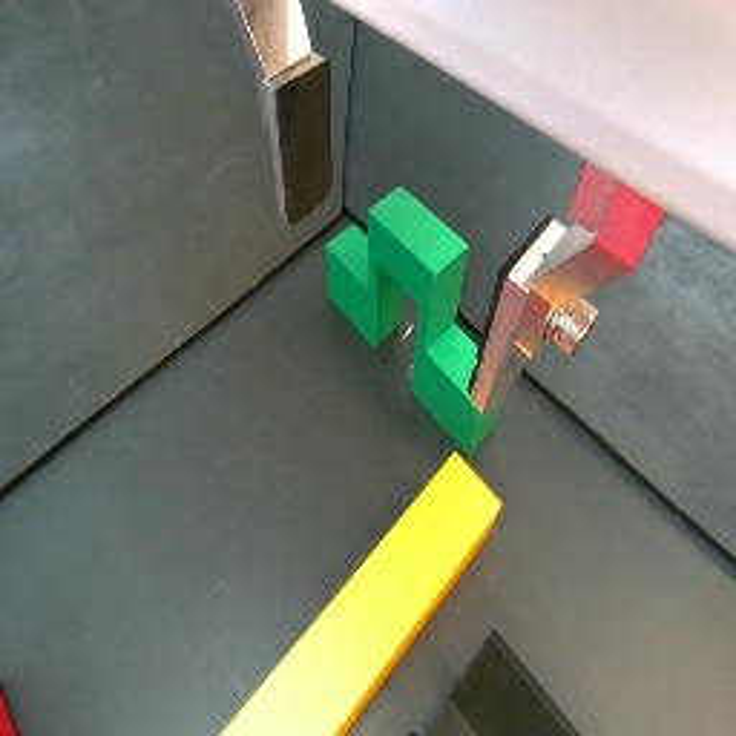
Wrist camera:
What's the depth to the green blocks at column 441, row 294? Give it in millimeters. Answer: 289 millimeters.
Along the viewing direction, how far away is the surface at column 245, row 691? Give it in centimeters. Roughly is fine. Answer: Estimated at 25 centimeters.
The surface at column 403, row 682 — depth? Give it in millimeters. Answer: It's roughly 257 millimeters from the lens.
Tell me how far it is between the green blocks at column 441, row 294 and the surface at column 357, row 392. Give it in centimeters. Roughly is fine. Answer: ~9 centimeters
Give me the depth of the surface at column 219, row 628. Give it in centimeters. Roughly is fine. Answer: About 27 centimeters from the camera.
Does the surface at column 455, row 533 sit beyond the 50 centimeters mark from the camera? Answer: Nope
